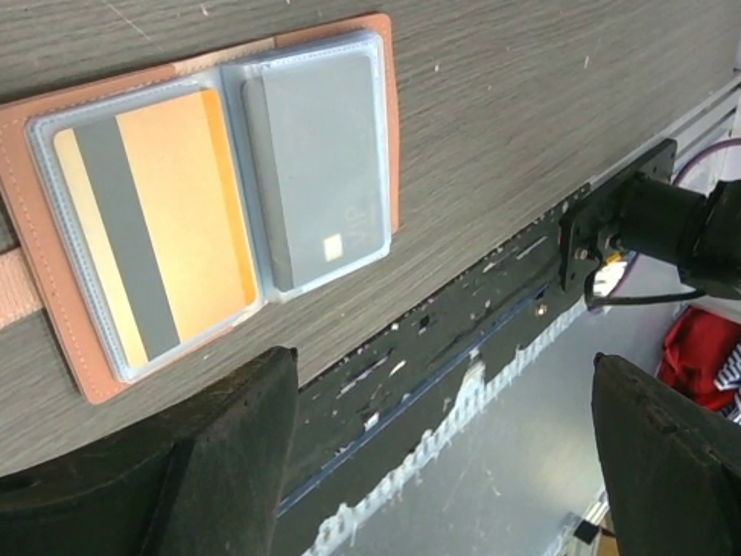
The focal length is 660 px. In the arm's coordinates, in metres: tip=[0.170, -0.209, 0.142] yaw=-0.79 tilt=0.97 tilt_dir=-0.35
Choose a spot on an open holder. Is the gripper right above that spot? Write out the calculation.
Open holder: pixel (22, 212)
Spot straight below the gripper: (150, 223)
Error right in the image ~ -0.033 m
Error up in the image ~ 0.015 m
Image right, in the arm's axes = (cos(yaw), sin(yaw)) = (cos(-0.79), sin(-0.79)) = (0.704, -0.710)
Image up, in the arm's axes = (-sin(yaw), cos(yaw)) = (0.710, 0.704)
Move = error right * image right + error up * image up = -0.033 * (0.704, -0.710) + 0.015 * (0.710, 0.704) = (-0.013, 0.034) m
Target = tip + move = (0.170, -0.209) + (-0.013, 0.034) = (0.157, -0.175) m
Distance to move = sqrt((-0.013)**2 + 0.034**2) = 0.036 m
Lined up (within 0.02 m)? 0.036 >= 0.02, so no
